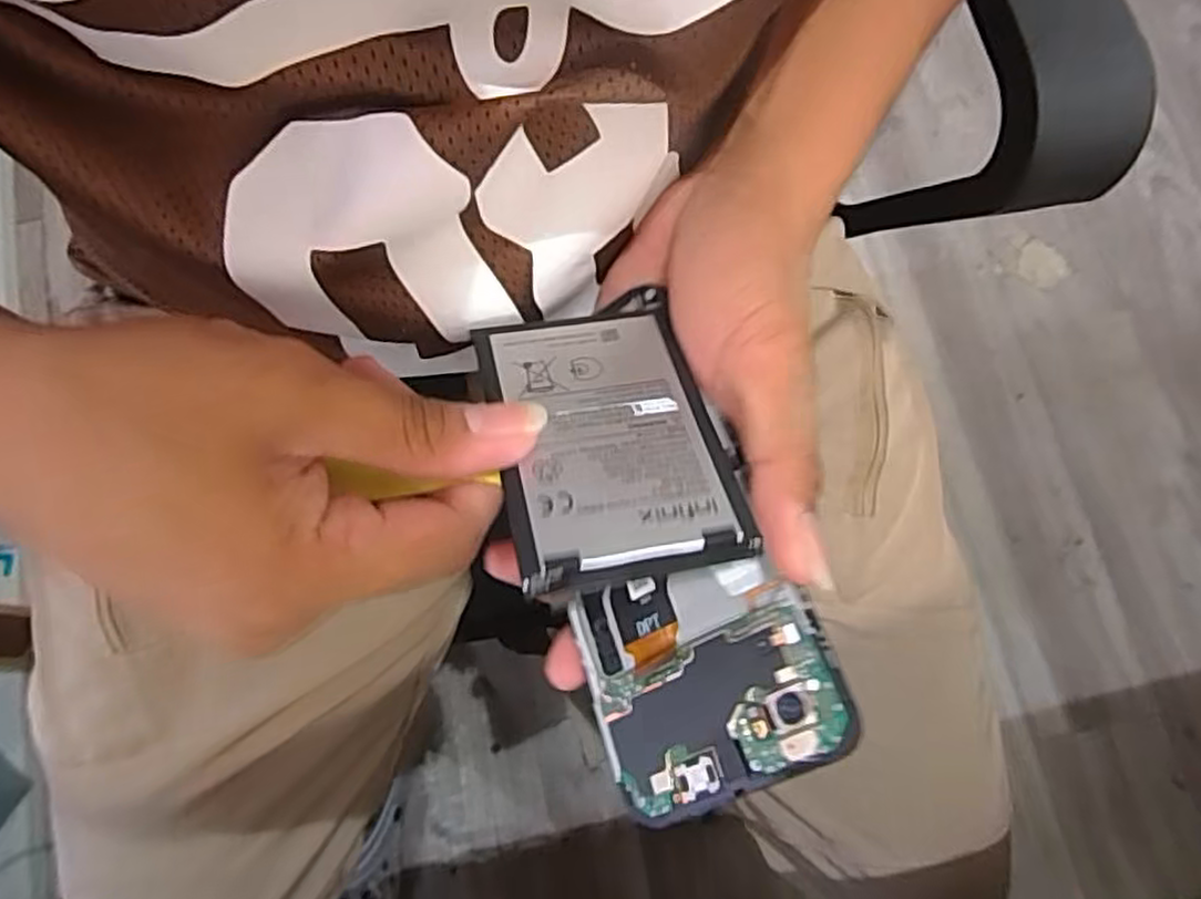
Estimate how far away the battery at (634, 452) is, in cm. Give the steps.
Edge pixels: (593, 317), (643, 577)
Physical size ≈ 7.7 cm
Size in pixels = sqrt((643 - 593)^2 + (577 - 317)^2) = 265 px
Focal length ≈ 790 px
Distance from the camera = focal length * physical size / size in pixels = 790 * 7.7 / 265 = 23.0 cm
